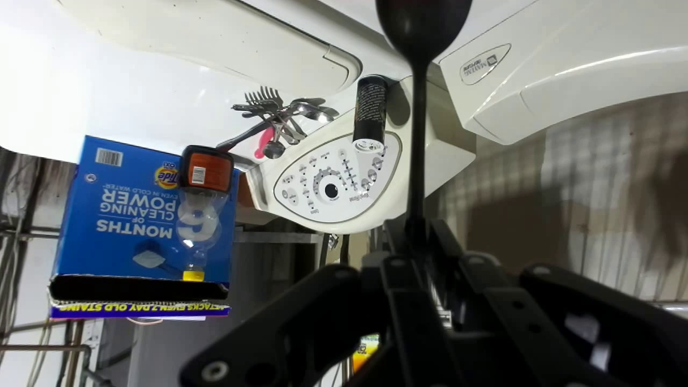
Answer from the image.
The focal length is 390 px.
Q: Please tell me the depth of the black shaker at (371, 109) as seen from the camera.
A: roughly 49.1 centimetres
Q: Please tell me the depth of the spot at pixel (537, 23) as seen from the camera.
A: roughly 37.5 centimetres
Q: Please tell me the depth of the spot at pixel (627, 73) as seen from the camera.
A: roughly 35.2 centimetres
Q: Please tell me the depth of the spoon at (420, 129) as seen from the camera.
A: roughly 16.5 centimetres
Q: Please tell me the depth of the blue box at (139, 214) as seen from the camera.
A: roughly 72.9 centimetres
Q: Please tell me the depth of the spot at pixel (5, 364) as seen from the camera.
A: roughly 167.9 centimetres
